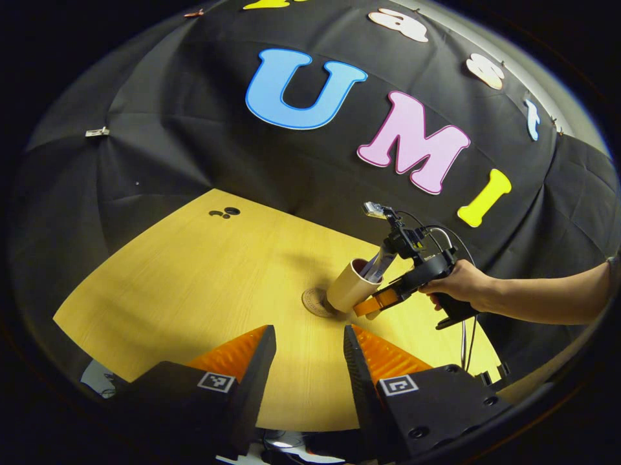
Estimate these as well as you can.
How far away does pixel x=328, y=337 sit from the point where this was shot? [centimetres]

34.2 centimetres

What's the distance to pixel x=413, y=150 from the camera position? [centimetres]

57.2 centimetres

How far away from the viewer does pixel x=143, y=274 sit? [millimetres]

288 millimetres

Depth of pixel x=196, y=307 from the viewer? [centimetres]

29.2 centimetres

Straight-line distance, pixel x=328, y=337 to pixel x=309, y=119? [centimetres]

62.8 centimetres

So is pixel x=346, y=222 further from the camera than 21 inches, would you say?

yes

